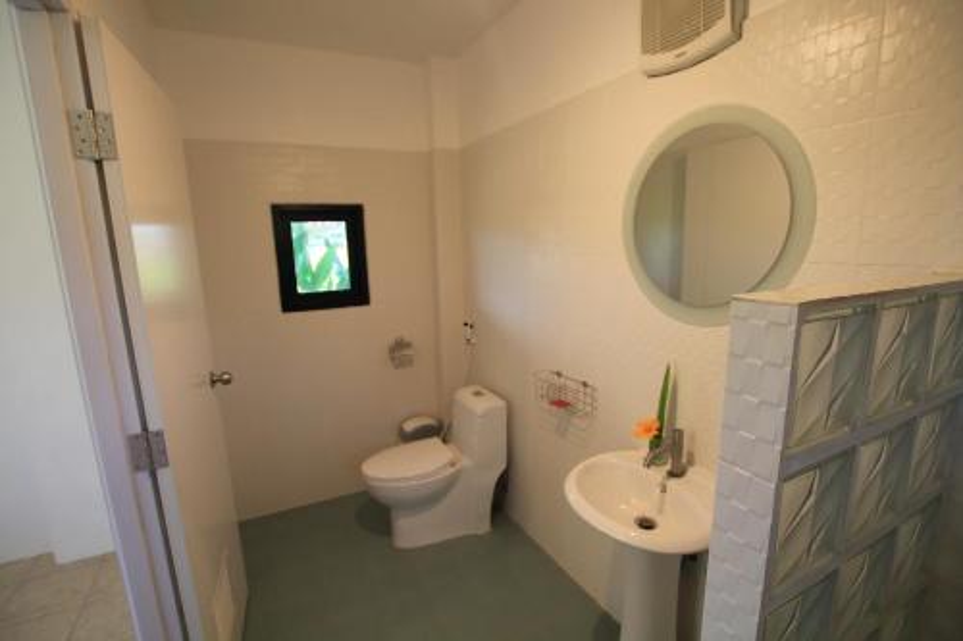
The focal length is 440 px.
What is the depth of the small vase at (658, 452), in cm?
138.7
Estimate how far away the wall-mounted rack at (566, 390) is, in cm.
187.2
